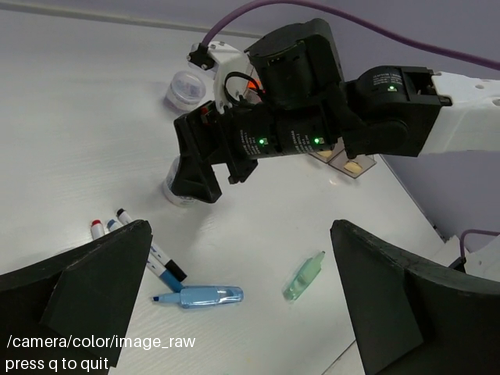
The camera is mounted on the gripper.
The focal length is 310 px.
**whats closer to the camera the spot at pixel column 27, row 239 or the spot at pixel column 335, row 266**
the spot at pixel column 27, row 239

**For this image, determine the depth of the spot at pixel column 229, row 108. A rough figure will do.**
32 cm

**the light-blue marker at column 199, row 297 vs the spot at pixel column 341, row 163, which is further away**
the spot at pixel column 341, row 163

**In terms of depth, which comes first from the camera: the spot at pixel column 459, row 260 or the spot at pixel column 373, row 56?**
the spot at pixel column 459, row 260

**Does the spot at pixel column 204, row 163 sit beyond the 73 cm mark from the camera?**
nope

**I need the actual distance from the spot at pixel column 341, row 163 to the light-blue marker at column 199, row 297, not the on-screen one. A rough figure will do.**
43 cm

